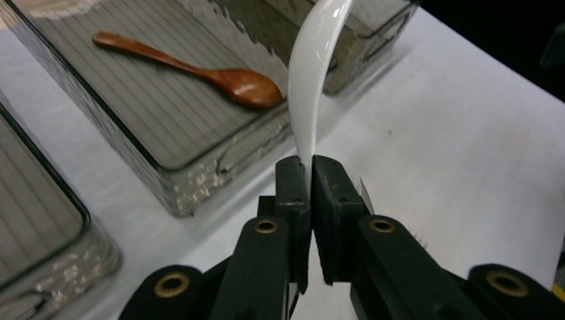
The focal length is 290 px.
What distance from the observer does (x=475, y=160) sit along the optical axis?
0.311m

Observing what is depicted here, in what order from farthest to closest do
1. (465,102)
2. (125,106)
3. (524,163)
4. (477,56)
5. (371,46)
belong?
(477,56) > (465,102) > (524,163) > (371,46) > (125,106)

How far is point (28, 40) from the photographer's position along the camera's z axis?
214 mm

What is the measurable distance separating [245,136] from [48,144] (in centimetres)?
15.5

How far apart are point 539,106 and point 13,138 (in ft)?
1.917

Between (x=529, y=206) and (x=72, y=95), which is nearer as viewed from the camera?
(x=72, y=95)

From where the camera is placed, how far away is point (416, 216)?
0.849 feet

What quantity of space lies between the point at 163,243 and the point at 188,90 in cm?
13.9

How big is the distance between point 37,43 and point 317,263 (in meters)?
0.247

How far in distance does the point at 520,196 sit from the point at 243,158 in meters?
0.296

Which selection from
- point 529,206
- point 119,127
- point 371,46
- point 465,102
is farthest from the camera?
point 465,102

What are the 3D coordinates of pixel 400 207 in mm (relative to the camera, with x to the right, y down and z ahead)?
(106, 42, 260)

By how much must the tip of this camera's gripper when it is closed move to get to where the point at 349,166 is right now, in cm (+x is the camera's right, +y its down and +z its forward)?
(5.3, -0.2, 15.5)

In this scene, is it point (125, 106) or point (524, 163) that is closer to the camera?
point (125, 106)

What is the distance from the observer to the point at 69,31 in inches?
10.51

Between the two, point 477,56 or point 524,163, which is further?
point 477,56

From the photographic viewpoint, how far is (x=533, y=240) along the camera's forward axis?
277 mm

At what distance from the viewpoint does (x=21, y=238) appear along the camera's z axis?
7.09 inches

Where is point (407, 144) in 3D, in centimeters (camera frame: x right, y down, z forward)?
(13.0, -1.6, 29.9)

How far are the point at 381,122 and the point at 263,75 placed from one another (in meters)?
0.134

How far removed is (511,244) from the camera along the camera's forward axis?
269 mm

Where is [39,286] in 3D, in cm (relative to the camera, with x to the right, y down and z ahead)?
(-10.7, 5.5, 12.6)

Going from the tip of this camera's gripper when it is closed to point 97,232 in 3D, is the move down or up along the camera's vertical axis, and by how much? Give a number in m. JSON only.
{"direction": "down", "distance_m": 0.027}

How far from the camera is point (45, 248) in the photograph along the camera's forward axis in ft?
0.592

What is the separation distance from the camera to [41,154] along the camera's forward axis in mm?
137

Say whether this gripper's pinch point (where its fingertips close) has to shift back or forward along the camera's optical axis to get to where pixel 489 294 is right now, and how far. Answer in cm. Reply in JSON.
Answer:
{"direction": "back", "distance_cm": 6.9}

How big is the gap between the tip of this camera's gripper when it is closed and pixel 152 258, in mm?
139
